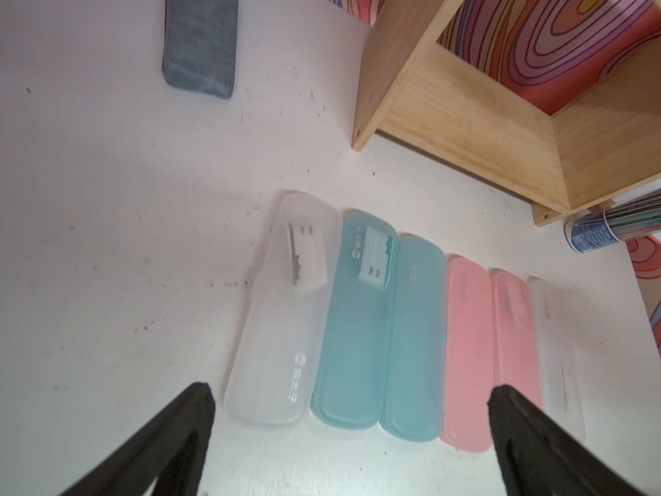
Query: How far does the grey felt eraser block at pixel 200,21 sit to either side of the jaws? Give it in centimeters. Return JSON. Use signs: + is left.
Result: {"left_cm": 17.4}
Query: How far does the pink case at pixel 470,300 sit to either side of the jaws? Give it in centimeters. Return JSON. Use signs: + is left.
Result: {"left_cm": -15.7}
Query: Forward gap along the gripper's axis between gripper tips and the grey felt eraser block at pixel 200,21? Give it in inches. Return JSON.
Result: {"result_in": 12.4}
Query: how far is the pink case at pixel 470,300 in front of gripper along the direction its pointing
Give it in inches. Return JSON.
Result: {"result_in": 9.8}
